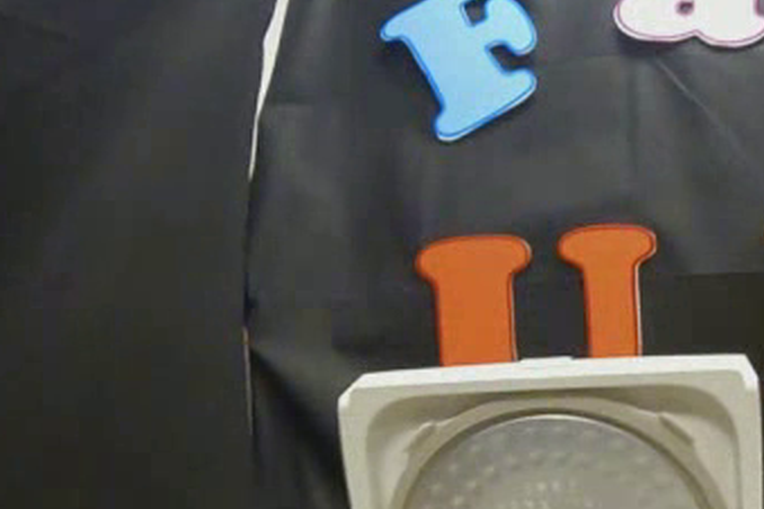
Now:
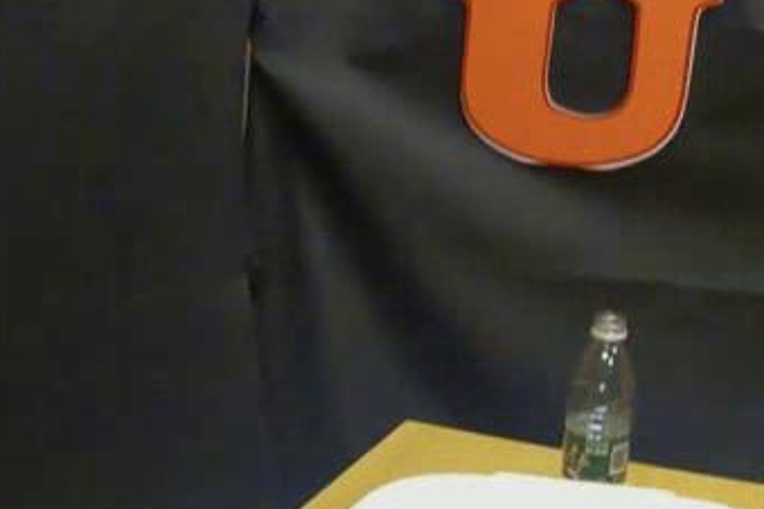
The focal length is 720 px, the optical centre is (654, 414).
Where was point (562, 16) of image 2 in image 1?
[519, 289]
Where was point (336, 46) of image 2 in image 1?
[322, 329]
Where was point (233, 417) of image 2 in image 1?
out of view
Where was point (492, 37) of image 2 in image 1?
[461, 317]
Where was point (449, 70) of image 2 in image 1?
[427, 353]
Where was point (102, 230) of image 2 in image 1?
[131, 497]
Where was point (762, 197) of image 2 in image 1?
hidden
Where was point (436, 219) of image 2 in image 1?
hidden
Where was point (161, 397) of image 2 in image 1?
out of view
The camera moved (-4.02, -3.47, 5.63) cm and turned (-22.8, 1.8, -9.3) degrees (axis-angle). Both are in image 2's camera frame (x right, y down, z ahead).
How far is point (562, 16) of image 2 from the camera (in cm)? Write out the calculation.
In image 1: (519, 289)
Lens distortion: too large to triangulate
Estimated depth ≈ 69.5 cm
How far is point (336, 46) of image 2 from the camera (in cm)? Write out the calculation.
In image 1: (322, 329)
Lens distortion: too large to triangulate
Estimated depth ≈ 69.4 cm
